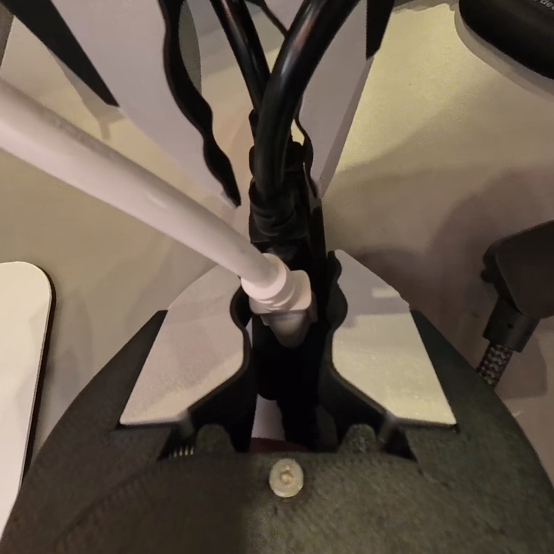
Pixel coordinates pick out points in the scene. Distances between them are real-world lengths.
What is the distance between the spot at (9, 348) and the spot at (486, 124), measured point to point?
Estimated: 0.315 m.
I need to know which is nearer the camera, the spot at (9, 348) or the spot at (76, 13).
The spot at (76, 13) is nearer the lens.
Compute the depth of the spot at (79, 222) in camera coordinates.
Roughly 0.196 m from the viewpoint.
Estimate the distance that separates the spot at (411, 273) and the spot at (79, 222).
0.213 m
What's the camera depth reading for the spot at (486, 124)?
It's about 0.168 m away.
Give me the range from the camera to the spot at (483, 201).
0.156 m from the camera.
